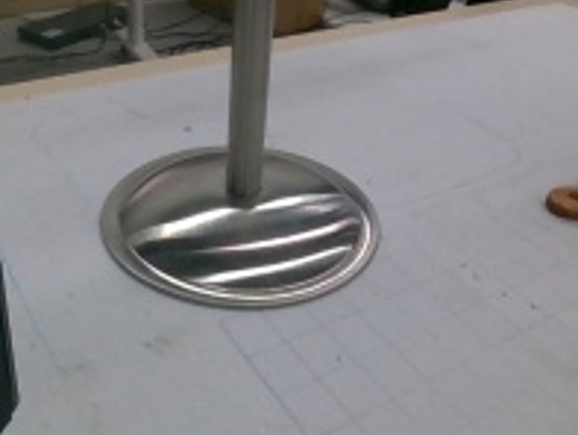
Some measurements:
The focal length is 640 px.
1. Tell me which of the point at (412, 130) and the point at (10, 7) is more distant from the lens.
Probably the point at (10, 7).
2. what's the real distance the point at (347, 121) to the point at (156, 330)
About 23.8cm, straight-line.
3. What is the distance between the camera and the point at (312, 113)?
Around 46.7cm.
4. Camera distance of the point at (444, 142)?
Looks like 44.5cm.
